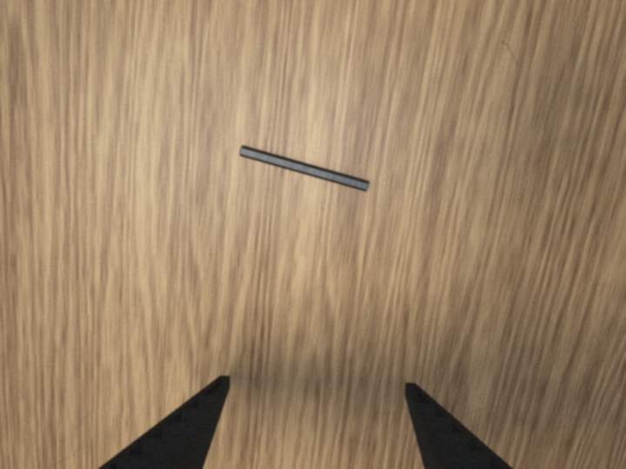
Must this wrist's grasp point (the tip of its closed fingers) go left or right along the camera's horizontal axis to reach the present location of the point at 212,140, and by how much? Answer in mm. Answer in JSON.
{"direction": "left", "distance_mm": 35}

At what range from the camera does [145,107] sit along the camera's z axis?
144mm

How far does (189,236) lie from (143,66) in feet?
0.19

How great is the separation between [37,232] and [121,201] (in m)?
0.03

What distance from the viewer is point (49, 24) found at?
0.14m

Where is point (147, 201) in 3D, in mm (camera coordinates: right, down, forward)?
(-57, -12, 151)

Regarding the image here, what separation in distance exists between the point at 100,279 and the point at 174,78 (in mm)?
76

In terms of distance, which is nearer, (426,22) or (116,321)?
(426,22)

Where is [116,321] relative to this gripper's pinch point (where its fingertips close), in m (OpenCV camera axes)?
(-0.074, -0.022, 0.003)

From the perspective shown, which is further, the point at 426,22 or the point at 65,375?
the point at 65,375

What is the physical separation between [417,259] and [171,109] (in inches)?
3.76

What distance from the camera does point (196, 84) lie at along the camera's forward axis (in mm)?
142

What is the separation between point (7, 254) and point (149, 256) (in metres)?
0.05

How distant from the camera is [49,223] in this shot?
155 millimetres

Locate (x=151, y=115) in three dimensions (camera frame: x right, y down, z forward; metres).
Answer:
(-0.053, -0.039, 0.145)

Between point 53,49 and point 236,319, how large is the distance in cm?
10.8

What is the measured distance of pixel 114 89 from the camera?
144mm

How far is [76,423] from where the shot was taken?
17.3cm

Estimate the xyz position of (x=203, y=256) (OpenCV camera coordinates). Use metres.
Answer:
(-0.038, 0.008, 0.154)

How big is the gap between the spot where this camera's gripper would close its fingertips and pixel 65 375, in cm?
9.7

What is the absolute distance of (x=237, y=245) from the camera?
0.500 feet

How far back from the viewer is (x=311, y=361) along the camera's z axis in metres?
0.16

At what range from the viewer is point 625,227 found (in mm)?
142
